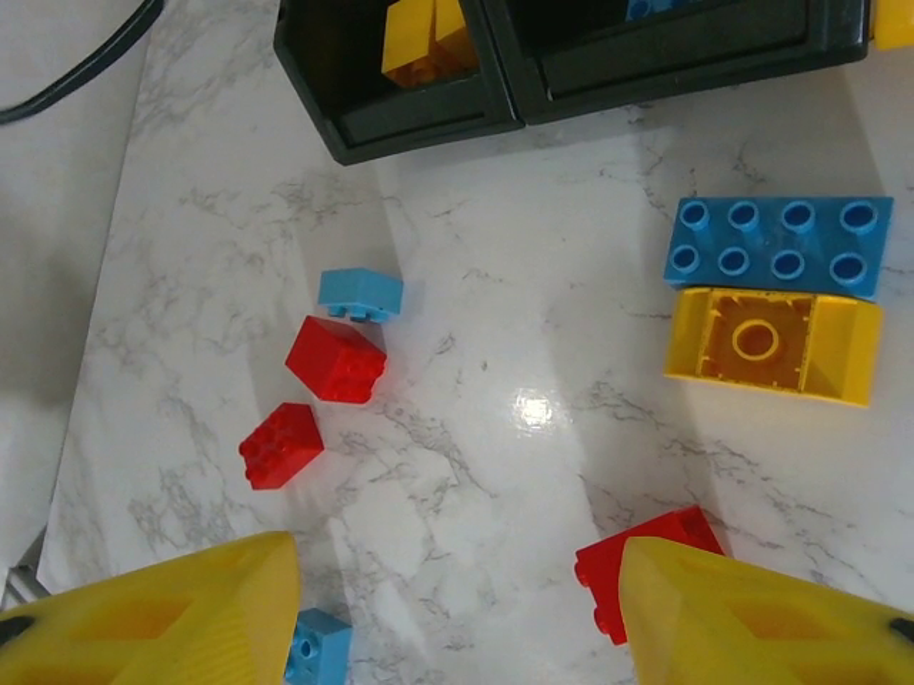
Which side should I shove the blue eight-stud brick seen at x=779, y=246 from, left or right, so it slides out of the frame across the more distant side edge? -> Right
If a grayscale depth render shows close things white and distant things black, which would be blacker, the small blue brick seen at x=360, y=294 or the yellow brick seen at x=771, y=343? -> The small blue brick
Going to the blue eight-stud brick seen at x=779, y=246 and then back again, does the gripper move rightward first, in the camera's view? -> Yes
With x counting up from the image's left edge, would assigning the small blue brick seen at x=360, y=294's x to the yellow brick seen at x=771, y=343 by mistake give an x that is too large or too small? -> Too small
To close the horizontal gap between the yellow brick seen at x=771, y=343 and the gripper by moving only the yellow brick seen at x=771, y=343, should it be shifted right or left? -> Left
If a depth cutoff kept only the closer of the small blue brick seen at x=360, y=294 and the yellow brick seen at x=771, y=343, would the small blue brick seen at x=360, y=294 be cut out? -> Yes
